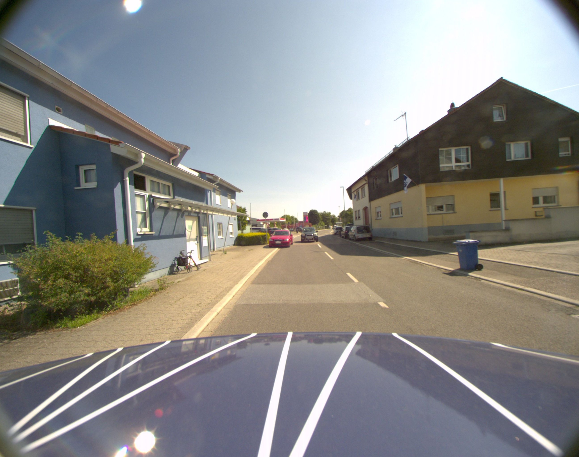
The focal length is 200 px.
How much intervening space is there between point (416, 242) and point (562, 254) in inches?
300

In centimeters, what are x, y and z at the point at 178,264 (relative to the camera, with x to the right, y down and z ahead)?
(-411, 123, 744)

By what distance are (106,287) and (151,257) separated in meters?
2.59

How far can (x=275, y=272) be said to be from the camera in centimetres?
795

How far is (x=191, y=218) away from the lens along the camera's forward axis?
9132mm

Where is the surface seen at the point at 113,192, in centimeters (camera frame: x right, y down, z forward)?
(-477, -104, 546)

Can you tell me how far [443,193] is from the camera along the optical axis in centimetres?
1560

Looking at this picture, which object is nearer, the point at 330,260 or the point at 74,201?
the point at 74,201

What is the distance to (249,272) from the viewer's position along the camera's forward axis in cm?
788

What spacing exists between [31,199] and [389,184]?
69.5 feet

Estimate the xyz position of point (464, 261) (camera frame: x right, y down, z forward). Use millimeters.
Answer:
(5394, 954, 6327)

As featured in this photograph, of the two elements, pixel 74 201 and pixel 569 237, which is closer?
pixel 74 201

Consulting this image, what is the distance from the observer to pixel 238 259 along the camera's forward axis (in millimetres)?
11473

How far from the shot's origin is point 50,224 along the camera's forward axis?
529 centimetres

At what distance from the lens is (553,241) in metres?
10.4

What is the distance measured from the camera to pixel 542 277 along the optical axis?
5.53 metres

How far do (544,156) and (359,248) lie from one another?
13.7 metres

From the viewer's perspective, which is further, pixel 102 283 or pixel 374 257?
pixel 374 257

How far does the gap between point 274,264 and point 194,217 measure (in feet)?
14.1

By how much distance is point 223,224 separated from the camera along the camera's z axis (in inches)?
683

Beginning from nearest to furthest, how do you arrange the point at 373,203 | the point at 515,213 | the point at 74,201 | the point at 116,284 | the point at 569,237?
the point at 116,284 < the point at 74,201 < the point at 569,237 < the point at 515,213 < the point at 373,203

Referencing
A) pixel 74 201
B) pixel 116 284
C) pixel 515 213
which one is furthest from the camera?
pixel 515 213

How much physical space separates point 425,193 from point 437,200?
1006 mm
